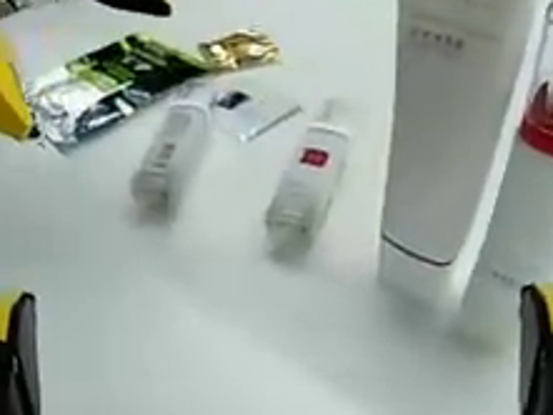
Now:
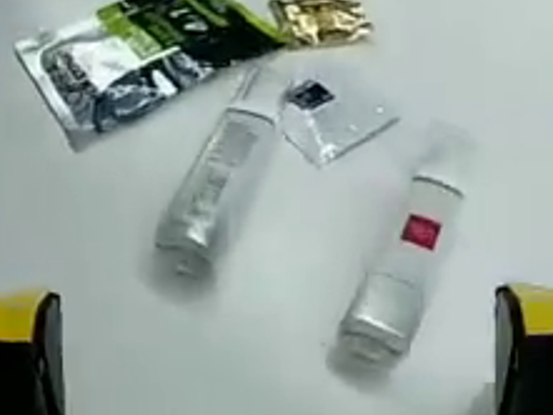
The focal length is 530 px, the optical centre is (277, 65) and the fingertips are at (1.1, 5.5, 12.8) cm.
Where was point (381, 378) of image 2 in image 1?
[301, 260]
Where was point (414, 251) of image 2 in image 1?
[309, 169]
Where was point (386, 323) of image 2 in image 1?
[292, 211]
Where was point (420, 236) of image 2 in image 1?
[314, 160]
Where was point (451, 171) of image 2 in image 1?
[340, 123]
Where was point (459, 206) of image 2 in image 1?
[347, 144]
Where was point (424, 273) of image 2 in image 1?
[320, 183]
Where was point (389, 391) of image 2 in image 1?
[307, 269]
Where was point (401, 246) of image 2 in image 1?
[299, 167]
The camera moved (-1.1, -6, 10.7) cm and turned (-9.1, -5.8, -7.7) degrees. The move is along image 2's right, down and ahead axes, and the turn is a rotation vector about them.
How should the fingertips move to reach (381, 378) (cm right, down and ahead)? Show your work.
In image 1: (301, 260)
Lens distortion: too large to triangulate
Depth ≈ 18.5 cm
Right of the camera ≈ 4.2 cm
Down from the camera ≈ 12.7 cm
Offset = (right, down, depth) - fingertips = (4.2, 12.7, 18.5) - (1.1, 5.5, 12.8) = (3.1, 7.2, 5.7) cm
If I closed now, would that point be between the fingertips? no
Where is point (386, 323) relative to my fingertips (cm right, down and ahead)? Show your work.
In image 1: (292, 211)
Lens distortion: too large to triangulate
Depth ≈ 17.8 cm
Right of the camera ≈ 4.1 cm
Down from the camera ≈ 9.7 cm
Offset = (right, down, depth) - fingertips = (4.1, 9.7, 17.8) - (1.1, 5.5, 12.8) = (3.0, 4.2, 5.0) cm
If I closed now, would that point be between the fingertips? no
